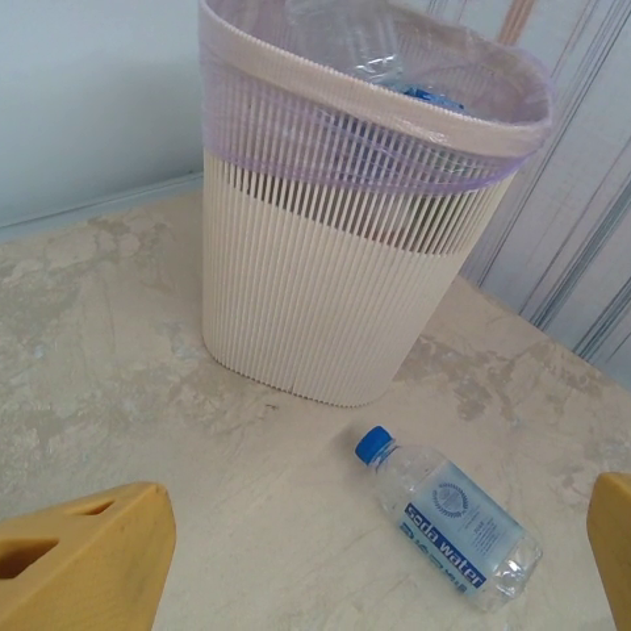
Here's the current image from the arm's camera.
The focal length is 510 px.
So is the beige ribbed bin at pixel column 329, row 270 closer to the fingertips, or the blue cap?
Pretty sure it's the beige ribbed bin.
With respect to the gripper, is the bottle at pixel column 472, row 539 located on the left or on the right?
Hmm, right.
How far past the fingertips, in the pointing direction, is the bottle at pixel column 472, row 539?
That'd be 195 millimetres.
